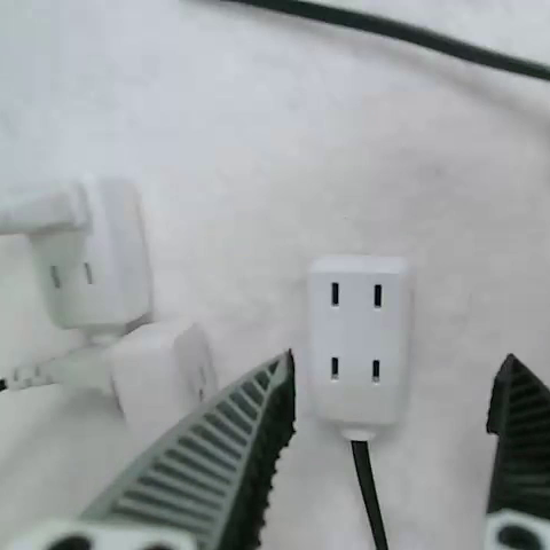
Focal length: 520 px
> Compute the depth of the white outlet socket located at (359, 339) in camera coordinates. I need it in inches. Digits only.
5.5
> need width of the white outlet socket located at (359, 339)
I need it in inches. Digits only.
1.1
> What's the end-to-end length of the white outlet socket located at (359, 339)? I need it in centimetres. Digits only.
5.4
